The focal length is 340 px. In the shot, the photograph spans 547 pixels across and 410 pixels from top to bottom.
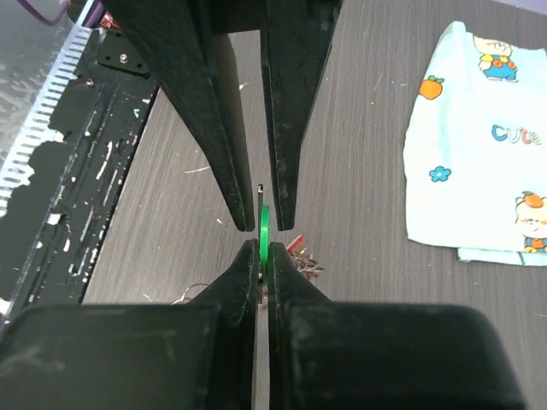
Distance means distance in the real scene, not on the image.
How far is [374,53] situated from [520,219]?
1.023 feet

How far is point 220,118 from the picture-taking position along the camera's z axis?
3.68 inches

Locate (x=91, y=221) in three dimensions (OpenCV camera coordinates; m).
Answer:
(-0.193, 0.014, 0.364)

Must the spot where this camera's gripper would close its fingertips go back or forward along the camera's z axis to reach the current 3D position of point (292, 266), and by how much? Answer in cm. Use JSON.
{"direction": "back", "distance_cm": 3.7}

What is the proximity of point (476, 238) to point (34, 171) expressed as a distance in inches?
20.86

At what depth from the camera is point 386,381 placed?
0.099ft

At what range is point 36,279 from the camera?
1.102 feet

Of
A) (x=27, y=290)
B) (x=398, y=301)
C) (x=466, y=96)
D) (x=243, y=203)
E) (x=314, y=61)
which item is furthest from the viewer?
(x=466, y=96)

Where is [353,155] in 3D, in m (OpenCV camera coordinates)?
(0.112, -0.071, 0.443)

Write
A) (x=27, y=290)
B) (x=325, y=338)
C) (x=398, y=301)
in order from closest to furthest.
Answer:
(x=325, y=338) < (x=27, y=290) < (x=398, y=301)

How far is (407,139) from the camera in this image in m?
0.460

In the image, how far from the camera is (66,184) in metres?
0.371

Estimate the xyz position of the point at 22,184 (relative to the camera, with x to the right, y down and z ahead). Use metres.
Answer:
(-0.269, -0.027, 0.363)

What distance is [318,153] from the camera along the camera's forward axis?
0.436 m

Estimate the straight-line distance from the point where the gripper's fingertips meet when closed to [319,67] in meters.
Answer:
0.085

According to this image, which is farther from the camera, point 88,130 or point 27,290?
point 88,130

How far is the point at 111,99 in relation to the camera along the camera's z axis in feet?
1.360

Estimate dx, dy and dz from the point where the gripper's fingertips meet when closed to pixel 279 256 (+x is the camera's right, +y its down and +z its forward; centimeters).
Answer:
(0.6, -0.1, -2.8)

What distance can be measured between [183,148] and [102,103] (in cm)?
11.5

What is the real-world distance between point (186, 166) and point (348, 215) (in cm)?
20.5

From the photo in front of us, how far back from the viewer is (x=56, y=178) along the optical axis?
0.371 meters

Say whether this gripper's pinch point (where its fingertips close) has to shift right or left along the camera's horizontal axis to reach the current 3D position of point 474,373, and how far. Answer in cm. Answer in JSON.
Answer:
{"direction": "right", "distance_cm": 2.1}

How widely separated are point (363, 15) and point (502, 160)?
306 millimetres

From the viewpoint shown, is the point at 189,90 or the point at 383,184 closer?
the point at 189,90

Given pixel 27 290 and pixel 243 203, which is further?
pixel 27 290

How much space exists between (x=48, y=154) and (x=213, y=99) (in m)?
0.375

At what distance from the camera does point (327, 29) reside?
0.259 feet
